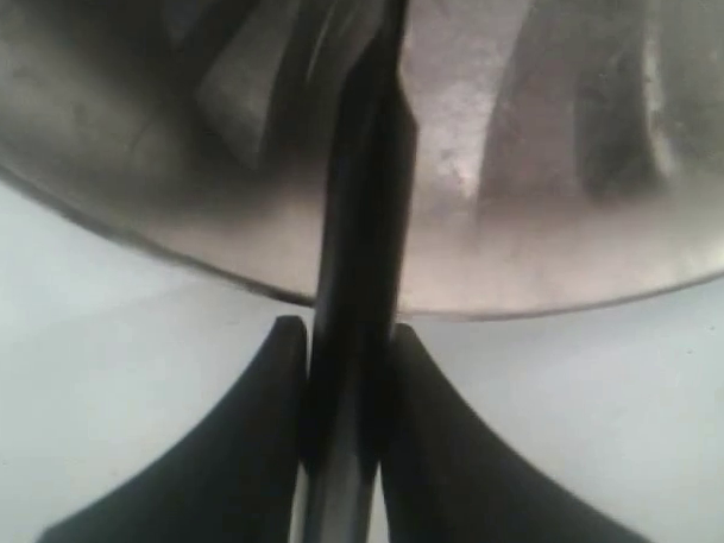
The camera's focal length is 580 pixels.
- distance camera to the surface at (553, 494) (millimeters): 67
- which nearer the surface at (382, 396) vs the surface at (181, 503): surface at (181, 503)
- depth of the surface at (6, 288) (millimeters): 122
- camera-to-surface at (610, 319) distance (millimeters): 175
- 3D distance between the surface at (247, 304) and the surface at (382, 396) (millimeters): 49
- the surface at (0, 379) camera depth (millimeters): 140
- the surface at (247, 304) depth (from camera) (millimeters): 141
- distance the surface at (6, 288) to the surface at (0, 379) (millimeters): 31
